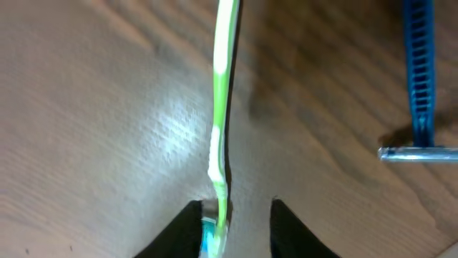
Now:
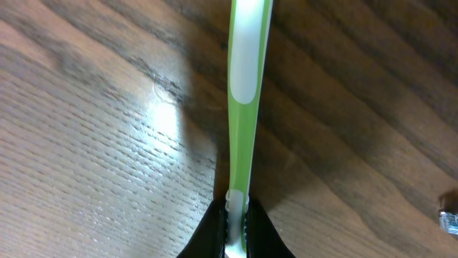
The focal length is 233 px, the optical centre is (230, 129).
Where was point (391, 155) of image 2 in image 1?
[346, 110]
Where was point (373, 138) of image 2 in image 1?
[334, 99]
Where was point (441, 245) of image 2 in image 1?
[385, 178]
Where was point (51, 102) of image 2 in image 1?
[146, 72]
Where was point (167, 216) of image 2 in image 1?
[205, 153]
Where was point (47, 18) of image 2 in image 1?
[154, 25]
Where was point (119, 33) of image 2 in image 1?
[192, 33]
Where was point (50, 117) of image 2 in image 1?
[143, 82]
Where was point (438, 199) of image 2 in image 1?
[377, 141]
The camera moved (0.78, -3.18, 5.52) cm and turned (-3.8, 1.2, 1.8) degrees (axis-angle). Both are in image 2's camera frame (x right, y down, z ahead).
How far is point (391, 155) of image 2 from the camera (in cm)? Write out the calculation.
Same point in image 1: (346, 110)
Lens distortion: small
Corrected for the turn = (346, 110) rotated by (3.8, -1.2, -1.8) degrees = (340, 91)
Disparity in y = 91 - 155 = -64 px
Pixels from centre = 91 - 129 = -38 px
Depth = (focal length × move down - pixels from centre × move ahead) / disparity = (233 × (-3.18) - (-38) × 5.52) / (-64) = (-740.94 - (-209.76)) / (-64) = -531.18 / (-64) = 8.3 cm
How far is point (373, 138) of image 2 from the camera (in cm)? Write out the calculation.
Same point in image 1: (334, 99)
Lens distortion: small
Corrected for the turn = (334, 99) rotated by (3.8, -1.2, -1.8) degrees = (328, 80)
Disparity in y = 80 - 138 = -58 px
Pixels from centre = 80 - 129 = -49 px
Depth = (focal length × move down - pixels from centre × move ahead) / disparity = (233 × (-3.18) - (-49) × 5.52) / (-58) = (-740.94 - (-270.48)) / (-58) = -470.46 / (-58) = 8.1 cm
